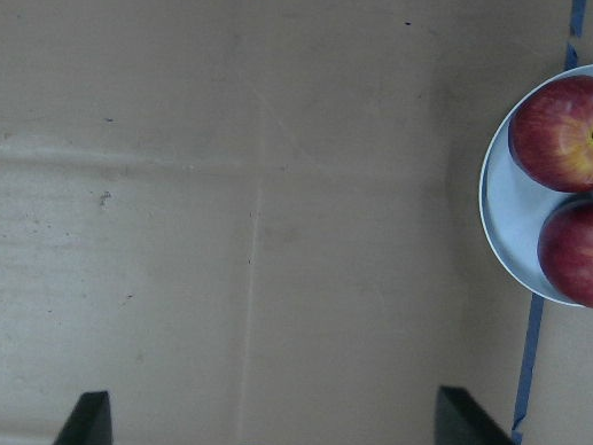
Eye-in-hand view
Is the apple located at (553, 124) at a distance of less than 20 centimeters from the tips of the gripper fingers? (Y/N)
N
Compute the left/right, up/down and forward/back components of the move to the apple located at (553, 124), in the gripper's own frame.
right by 19.6 centimeters, up by 9.5 centimeters, forward by 19.8 centimeters
